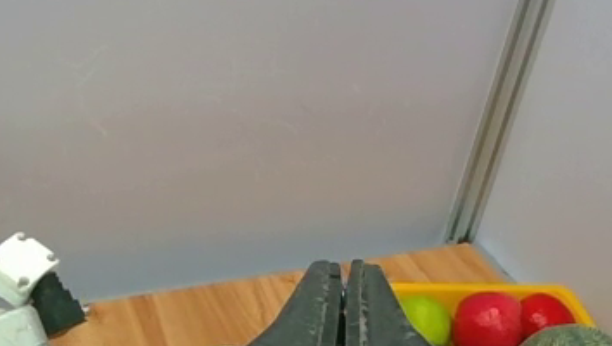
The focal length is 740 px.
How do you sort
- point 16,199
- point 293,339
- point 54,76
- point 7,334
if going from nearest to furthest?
point 293,339
point 7,334
point 54,76
point 16,199

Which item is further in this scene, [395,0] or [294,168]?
[294,168]

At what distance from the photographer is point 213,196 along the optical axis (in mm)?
858

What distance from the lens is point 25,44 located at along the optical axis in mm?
691

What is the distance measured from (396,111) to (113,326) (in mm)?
409

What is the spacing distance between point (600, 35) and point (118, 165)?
0.550 m

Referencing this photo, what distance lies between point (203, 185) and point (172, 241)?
3.06 inches

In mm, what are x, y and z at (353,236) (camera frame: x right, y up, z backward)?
(65, -84, -980)

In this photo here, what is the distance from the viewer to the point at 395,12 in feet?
2.731

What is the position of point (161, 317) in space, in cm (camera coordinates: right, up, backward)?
(-15.2, -15.4, -79.6)

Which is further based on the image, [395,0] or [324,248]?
[324,248]

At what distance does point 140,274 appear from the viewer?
0.871 meters

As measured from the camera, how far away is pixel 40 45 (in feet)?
2.289

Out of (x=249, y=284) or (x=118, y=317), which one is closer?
(x=118, y=317)

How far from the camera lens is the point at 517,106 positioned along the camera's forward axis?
95.1 centimetres

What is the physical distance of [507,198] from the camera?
38.59 inches

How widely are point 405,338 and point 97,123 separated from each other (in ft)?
2.282

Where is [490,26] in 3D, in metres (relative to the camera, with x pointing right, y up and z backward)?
(0.226, 0.178, -0.900)

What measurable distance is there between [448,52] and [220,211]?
332 millimetres

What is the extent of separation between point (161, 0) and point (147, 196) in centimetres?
21.8

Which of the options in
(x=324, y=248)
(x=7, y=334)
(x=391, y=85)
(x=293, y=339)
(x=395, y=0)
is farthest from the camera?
(x=324, y=248)

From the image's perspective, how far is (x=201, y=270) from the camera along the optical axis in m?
0.904

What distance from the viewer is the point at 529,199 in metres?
0.944
